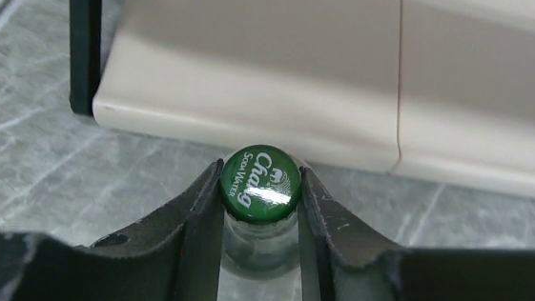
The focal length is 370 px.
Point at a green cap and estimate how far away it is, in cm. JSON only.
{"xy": [260, 175], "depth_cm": 12.5}
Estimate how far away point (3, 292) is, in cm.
3.1
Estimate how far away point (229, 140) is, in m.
0.282
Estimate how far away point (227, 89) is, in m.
0.283
